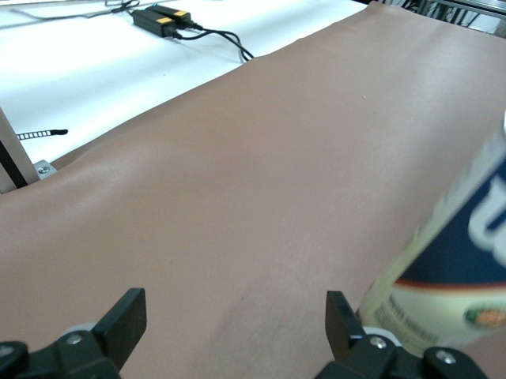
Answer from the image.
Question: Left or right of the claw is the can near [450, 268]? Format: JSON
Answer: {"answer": "right"}

